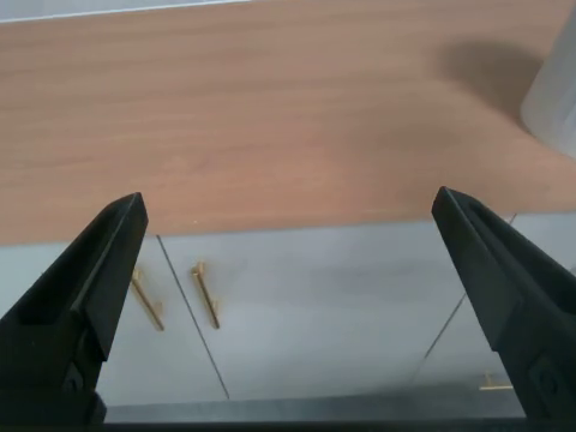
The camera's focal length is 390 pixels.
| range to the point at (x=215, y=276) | 49.8 cm |
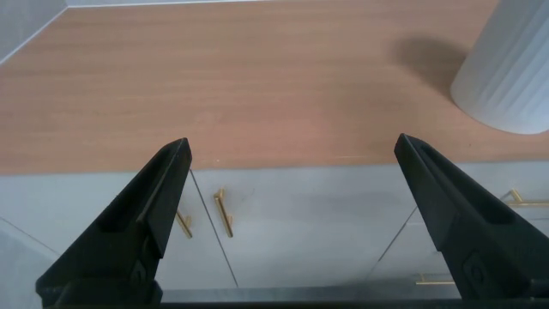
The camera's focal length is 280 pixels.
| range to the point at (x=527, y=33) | 35.7 cm |
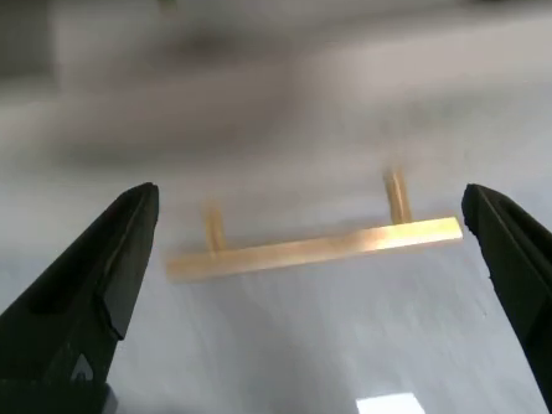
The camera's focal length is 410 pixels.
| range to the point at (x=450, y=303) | 63.6 cm |
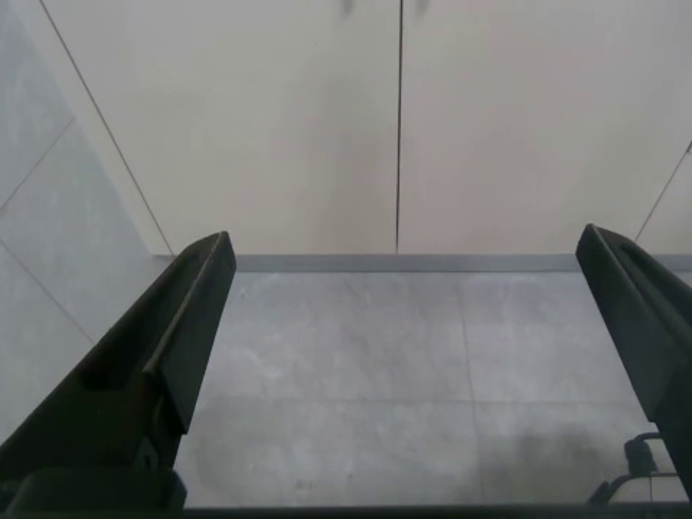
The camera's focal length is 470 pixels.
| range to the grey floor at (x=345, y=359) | 90.2 cm |
